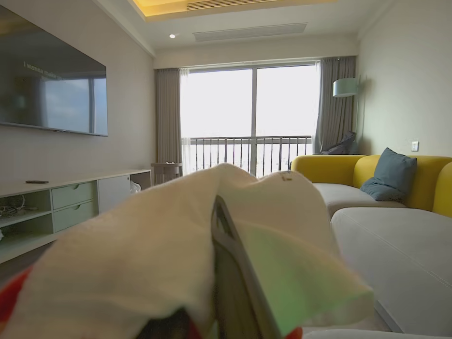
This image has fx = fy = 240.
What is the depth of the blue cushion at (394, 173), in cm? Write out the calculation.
Actual size ≈ 33.8 cm
Endpoints: (378, 200), (406, 156)
Size in pixels = √((406 - 378)² + (200 - 156)²) = 52 px
Depth = focal length × actual size / size in pixels = 240 × 33.8 / 52 = 156.0 cm
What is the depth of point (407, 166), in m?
1.48
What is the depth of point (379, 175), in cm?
176.0
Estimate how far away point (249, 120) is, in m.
3.71
